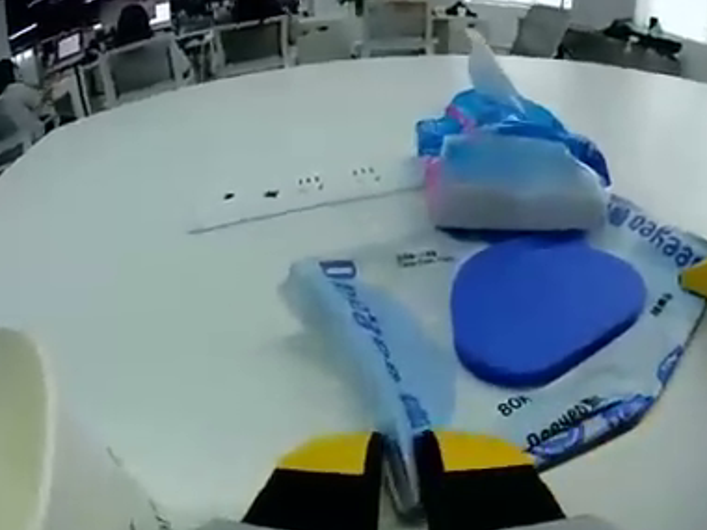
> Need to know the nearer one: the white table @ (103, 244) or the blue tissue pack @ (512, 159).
The blue tissue pack.
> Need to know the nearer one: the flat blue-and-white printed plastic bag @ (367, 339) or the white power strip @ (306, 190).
The flat blue-and-white printed plastic bag.
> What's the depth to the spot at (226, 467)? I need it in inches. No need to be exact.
5 in.
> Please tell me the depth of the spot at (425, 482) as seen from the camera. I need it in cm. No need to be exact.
9 cm.
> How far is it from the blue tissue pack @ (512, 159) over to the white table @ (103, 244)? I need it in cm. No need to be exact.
29 cm.
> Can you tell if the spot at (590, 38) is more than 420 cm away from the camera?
No.
